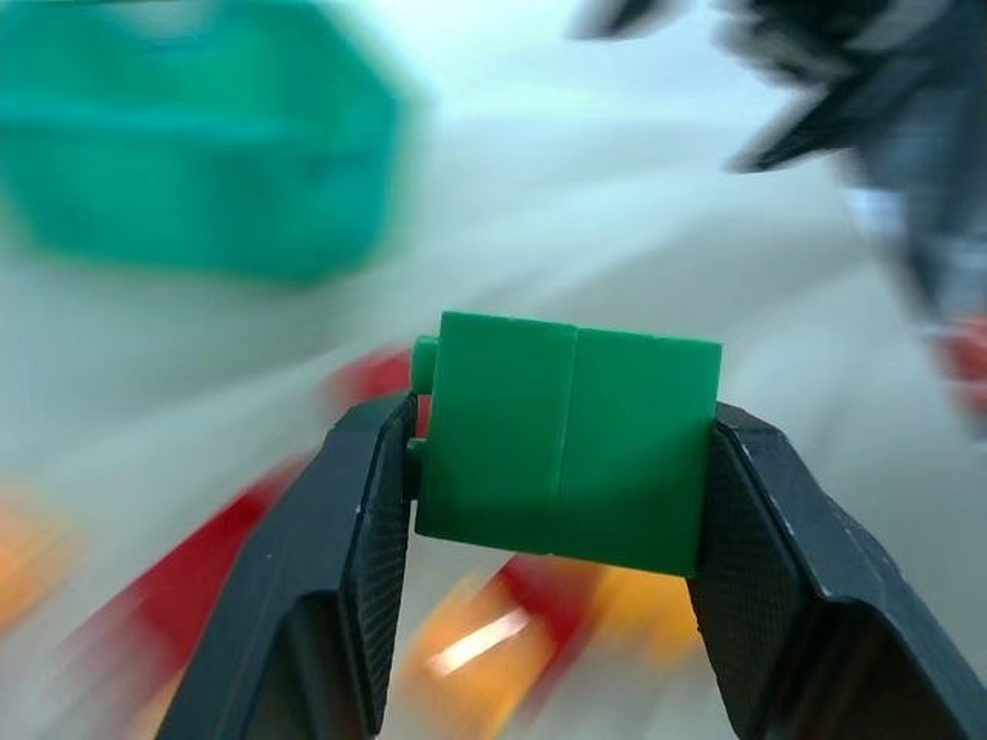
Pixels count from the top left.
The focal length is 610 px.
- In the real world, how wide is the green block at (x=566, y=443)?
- About 3.9 cm, judging by the image.
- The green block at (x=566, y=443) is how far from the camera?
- That's 8.6 cm.
